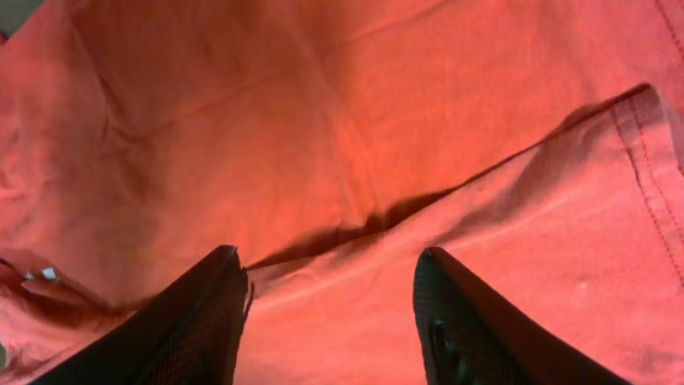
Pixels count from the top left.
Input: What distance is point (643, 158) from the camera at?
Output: ~16.4 centimetres
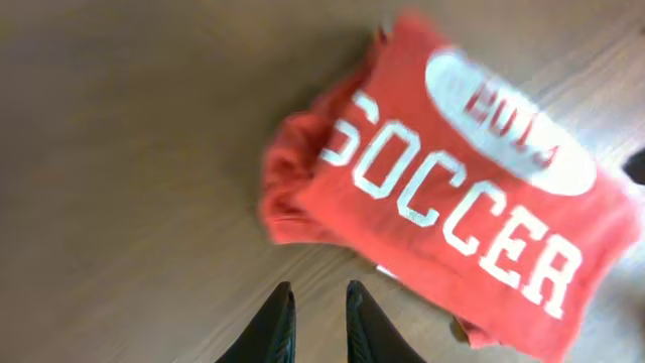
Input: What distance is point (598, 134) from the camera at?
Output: ~29.3 centimetres
